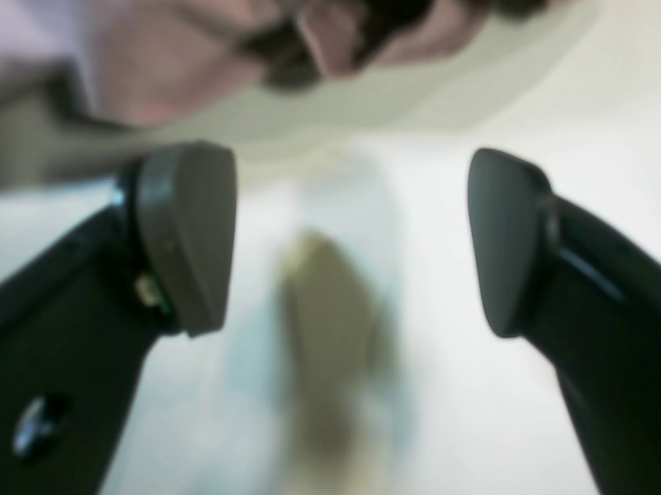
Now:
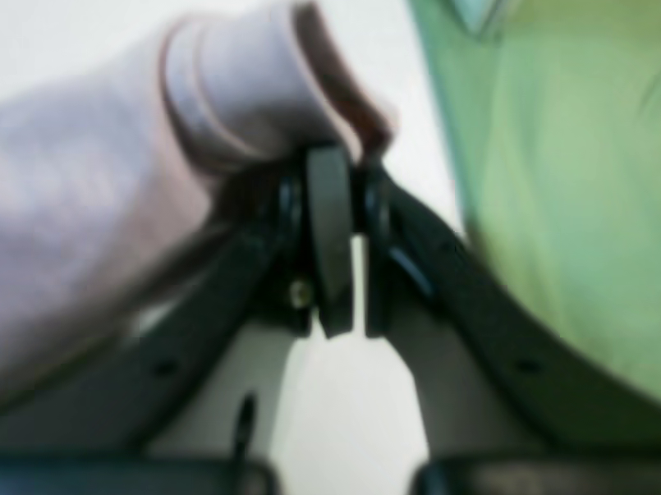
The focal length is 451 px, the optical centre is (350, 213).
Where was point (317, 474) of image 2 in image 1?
[645, 213]
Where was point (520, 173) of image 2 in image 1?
out of view
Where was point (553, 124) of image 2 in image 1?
out of view
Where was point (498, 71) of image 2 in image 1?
out of view
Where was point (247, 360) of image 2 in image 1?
on the gripper
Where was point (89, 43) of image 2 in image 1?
out of view
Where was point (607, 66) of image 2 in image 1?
out of view
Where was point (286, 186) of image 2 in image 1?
on the gripper
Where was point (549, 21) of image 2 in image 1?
out of view
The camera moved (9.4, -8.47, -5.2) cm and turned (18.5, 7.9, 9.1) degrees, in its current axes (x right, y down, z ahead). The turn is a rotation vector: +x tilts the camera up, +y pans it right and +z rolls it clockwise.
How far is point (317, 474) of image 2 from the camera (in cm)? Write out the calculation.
Match in image 1: (645, 213)
Lens distortion: small
Without the rotation = (645, 213) rotated by (-18.5, -7.9, -9.1) degrees = (579, 316)
Disparity in x = 579 - 317 = 262 px
Pixels from centre = 579 - 350 = 229 px
Depth = (focal length * move right - pixels from centre * move ahead) / disparity = (451 * 9.4 - 229 * (-5.2)) / 262 = (4239.4 - (-1190.8)) / 262 = 5430.2 / 262 = 20.7 cm
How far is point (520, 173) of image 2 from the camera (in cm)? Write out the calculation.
Match in image 1: out of view, so can't triangulate
Depth: about 29.5 cm
